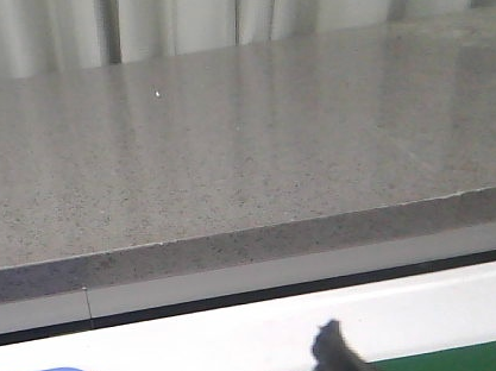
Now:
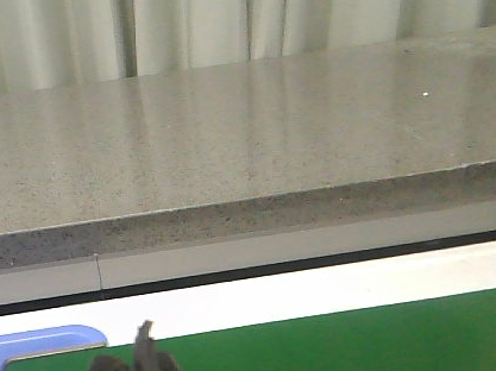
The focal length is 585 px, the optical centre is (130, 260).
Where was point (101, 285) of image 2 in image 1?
[91, 315]
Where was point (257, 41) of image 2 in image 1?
[246, 26]
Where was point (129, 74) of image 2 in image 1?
[113, 59]
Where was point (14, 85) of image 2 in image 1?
out of view
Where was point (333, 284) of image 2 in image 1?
[325, 314]
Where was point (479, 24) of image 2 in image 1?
[471, 4]
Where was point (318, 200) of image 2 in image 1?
[310, 230]
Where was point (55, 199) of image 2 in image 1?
[41, 226]
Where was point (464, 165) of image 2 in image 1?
[459, 193]
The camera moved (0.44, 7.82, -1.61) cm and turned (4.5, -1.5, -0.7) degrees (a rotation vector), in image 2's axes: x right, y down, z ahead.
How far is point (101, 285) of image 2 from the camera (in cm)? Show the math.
Match in image 1: (91, 315)
Lens distortion: small
With the camera's turn undone = (91, 315) rotated by (-4.5, 1.5, 0.7) degrees = (105, 361)
Disparity in y = 361 - 285 = 76 px
Pixels from centre = 361 - 260 = 101 px
Depth = (focal length * move down - pixels from centre * move ahead) / disparity = (585 * 7.82 - 101 * (-1.61)) / 76 = (4574.7 - (-162.61)) / 76 = 4737.31 / 76 = 62.3 cm
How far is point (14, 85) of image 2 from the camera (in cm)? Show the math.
Match in image 1: out of view, so can't triangulate
Depth: about 113.1 cm
